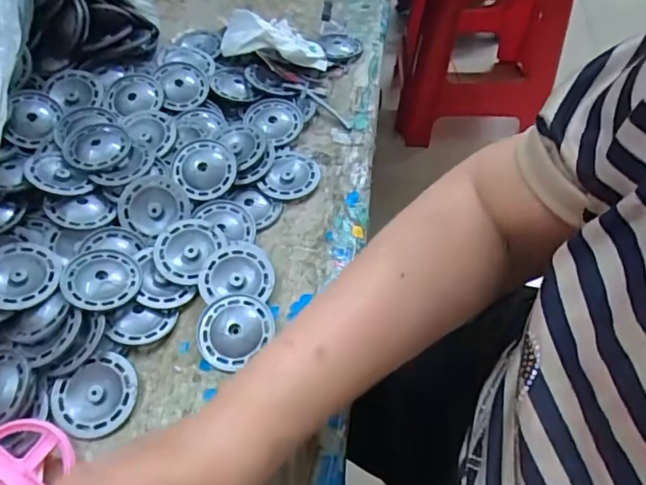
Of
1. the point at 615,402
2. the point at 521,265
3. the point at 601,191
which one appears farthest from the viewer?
the point at 521,265

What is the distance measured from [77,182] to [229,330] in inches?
7.41

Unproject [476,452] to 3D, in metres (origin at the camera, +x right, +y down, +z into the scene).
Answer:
(0.091, 0.125, 0.324)

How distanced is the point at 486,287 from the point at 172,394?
22.3 centimetres

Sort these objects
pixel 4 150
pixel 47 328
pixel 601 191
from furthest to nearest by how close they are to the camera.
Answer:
pixel 4 150 → pixel 47 328 → pixel 601 191

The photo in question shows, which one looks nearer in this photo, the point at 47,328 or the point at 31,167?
the point at 47,328

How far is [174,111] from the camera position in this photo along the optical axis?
0.517m

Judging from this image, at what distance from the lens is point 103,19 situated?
1.795 ft

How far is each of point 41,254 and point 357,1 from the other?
48.7cm

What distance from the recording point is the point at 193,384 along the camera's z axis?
37.6 cm

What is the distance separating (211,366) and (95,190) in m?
0.184

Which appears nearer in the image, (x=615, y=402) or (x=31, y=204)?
(x=615, y=402)

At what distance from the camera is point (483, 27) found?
1.563 m

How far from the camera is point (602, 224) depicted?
9.42 inches

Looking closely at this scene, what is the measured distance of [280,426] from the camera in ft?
0.875

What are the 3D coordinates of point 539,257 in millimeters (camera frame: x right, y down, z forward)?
(122, 9, 309)

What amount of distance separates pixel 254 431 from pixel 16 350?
0.217 m

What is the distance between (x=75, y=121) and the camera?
1.594 feet

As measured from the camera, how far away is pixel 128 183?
1.462ft

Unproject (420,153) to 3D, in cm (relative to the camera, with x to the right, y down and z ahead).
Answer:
(24.0, -22.0, 134.5)

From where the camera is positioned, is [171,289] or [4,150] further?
[4,150]

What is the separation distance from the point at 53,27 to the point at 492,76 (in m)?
1.386

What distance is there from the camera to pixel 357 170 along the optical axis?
0.499m
